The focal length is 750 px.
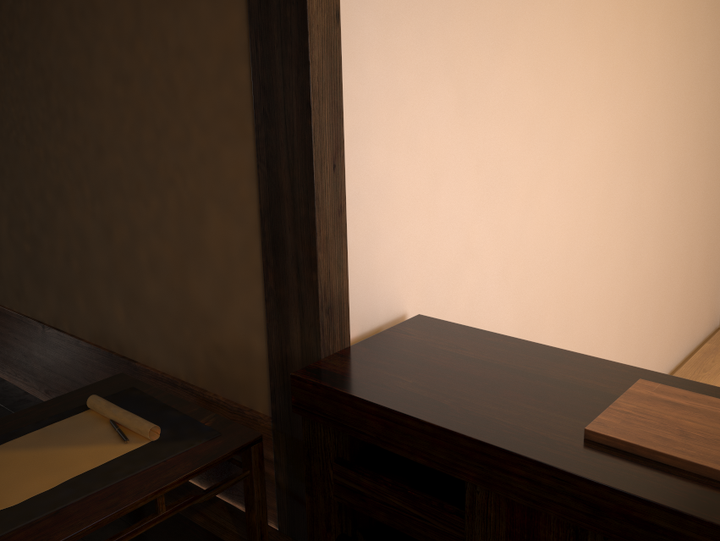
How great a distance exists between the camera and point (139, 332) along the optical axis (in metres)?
2.26

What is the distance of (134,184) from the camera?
6.90ft

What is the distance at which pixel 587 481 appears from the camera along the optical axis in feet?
4.07

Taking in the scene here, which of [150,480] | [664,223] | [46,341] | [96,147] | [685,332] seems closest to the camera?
[150,480]

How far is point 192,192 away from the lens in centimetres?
194

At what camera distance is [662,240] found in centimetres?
358

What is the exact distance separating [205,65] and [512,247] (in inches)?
45.8

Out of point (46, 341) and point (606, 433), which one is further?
point (46, 341)

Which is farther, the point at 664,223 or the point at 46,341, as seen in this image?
the point at 664,223

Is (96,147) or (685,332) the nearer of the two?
(96,147)

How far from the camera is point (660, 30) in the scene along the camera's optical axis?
10.3ft

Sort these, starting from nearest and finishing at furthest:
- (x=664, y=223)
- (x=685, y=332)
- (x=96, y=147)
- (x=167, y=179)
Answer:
(x=167, y=179) → (x=96, y=147) → (x=664, y=223) → (x=685, y=332)

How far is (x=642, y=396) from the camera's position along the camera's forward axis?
148 centimetres

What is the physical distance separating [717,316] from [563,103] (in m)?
2.61

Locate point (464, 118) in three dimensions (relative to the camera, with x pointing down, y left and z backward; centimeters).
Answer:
(-43, -30, -211)

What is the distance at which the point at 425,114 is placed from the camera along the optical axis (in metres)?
1.96

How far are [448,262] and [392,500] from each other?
0.80m

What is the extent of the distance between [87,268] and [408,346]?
1.16 m

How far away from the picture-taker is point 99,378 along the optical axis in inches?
97.2

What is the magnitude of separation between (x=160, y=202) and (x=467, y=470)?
1.13 m

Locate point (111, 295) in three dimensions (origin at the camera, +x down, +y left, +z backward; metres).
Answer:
(0.08, 0.78, -2.32)

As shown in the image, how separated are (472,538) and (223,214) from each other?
95 centimetres

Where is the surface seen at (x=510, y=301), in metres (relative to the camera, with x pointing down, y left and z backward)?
(0.10, -0.50, -2.49)
